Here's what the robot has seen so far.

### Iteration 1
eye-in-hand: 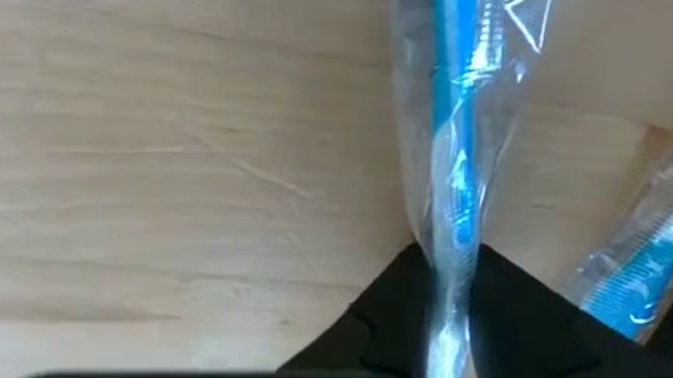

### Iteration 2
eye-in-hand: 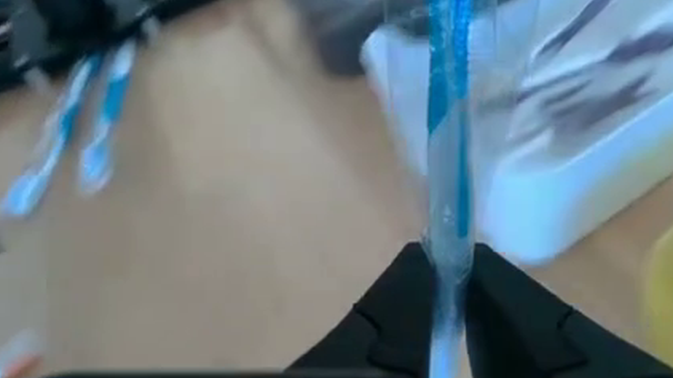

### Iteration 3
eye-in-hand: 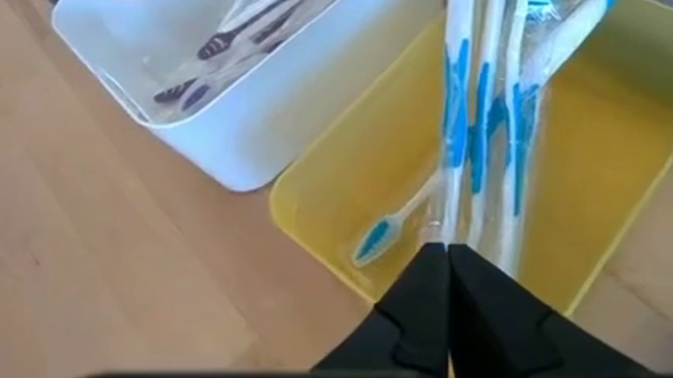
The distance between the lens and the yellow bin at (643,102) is 26 centimetres.
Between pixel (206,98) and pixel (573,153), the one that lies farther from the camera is pixel (206,98).
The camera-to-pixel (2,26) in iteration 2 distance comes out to 55 centimetres.
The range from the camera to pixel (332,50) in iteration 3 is 27 centimetres.
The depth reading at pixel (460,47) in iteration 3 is 23 centimetres.
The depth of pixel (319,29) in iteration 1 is 8 centimetres.
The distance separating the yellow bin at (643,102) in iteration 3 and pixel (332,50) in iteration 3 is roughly 17 centimetres.
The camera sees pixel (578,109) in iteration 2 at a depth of 27 centimetres.
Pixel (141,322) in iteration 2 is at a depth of 30 centimetres.
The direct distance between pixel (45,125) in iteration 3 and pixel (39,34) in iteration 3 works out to 10 centimetres.
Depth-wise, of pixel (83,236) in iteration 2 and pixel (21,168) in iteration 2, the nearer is pixel (83,236) in iteration 2.
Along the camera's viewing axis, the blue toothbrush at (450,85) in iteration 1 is 9 centimetres out.
